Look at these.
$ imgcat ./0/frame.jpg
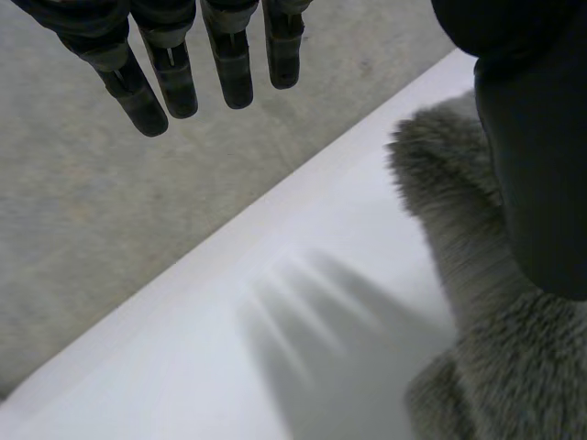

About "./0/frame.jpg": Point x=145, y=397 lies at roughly 32 cm from the camera.
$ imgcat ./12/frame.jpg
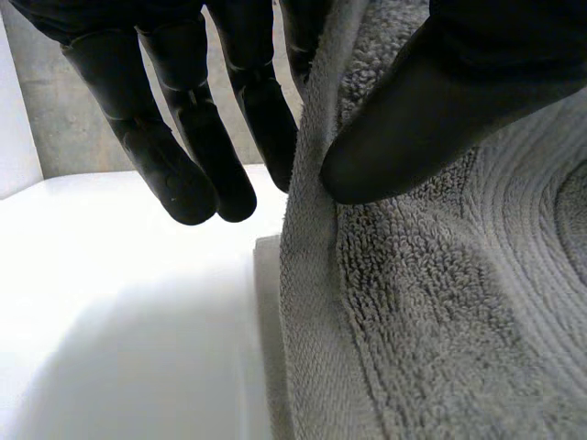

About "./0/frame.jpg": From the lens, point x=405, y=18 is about 65 cm away.
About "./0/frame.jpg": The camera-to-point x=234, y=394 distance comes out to 27 cm.
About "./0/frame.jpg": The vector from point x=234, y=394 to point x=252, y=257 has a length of 19 cm.
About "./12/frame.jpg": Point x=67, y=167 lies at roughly 56 cm from the camera.
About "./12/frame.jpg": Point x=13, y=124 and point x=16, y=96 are 4 cm apart.
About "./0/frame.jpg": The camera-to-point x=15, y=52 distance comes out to 46 cm.
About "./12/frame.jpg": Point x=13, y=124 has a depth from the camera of 48 cm.
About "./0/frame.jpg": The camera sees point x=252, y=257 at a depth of 44 cm.
